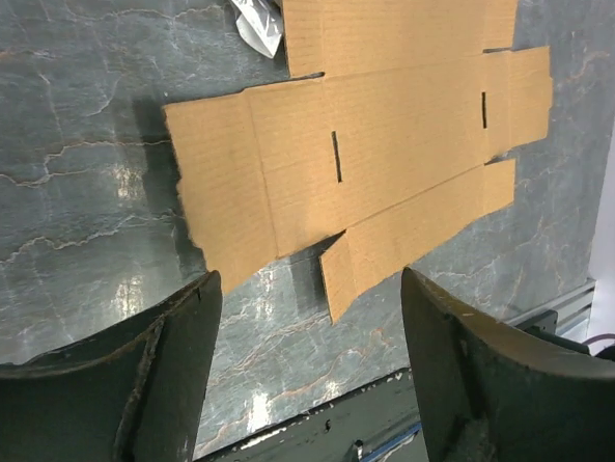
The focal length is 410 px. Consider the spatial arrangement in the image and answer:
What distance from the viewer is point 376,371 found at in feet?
0.993

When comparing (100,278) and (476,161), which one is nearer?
(100,278)

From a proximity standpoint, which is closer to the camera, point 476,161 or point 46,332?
point 46,332

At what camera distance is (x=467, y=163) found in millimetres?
337

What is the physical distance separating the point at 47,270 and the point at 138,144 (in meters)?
0.059

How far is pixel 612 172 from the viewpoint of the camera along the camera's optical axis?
64.0 cm

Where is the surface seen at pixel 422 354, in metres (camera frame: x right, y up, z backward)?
(0.034, -0.036, -0.118)

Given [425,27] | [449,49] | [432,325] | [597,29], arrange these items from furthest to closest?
[597,29] → [449,49] → [425,27] → [432,325]

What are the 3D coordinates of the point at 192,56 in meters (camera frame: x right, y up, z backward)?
(-0.050, 0.075, -0.175)

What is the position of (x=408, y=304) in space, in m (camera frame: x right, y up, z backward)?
(0.034, -0.025, -0.138)

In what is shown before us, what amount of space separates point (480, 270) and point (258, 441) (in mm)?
261

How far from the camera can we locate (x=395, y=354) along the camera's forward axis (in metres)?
0.315

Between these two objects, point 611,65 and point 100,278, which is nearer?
point 100,278

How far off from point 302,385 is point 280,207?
0.115 m

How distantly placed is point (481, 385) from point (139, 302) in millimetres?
147

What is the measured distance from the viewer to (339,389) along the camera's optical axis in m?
0.277

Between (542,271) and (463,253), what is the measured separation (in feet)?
0.705

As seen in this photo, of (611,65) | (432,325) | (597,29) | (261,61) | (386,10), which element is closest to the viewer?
(432,325)

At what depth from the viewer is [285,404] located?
0.246 metres

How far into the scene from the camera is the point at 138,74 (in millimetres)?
162

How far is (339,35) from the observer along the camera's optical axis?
225 mm

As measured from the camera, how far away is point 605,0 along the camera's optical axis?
495 mm
